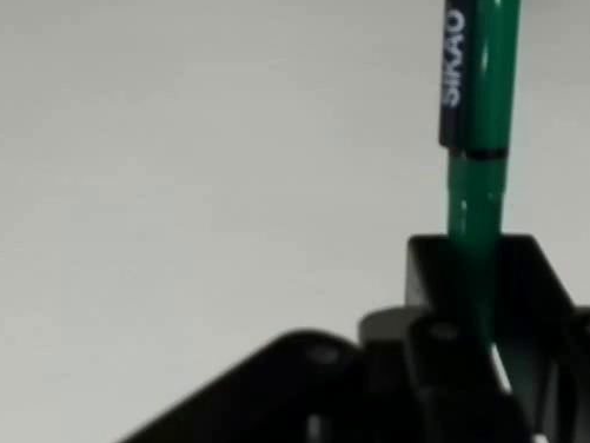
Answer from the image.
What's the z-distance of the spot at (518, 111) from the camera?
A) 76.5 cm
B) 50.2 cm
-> B) 50.2 cm
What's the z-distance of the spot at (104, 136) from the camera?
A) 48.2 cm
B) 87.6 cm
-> A) 48.2 cm
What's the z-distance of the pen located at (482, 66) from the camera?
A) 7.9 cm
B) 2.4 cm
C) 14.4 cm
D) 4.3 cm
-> C) 14.4 cm
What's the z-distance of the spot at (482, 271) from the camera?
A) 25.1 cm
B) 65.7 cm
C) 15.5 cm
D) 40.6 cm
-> C) 15.5 cm
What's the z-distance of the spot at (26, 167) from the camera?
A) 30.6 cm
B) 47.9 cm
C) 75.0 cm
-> B) 47.9 cm
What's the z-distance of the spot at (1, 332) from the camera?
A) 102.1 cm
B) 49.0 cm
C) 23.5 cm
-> B) 49.0 cm
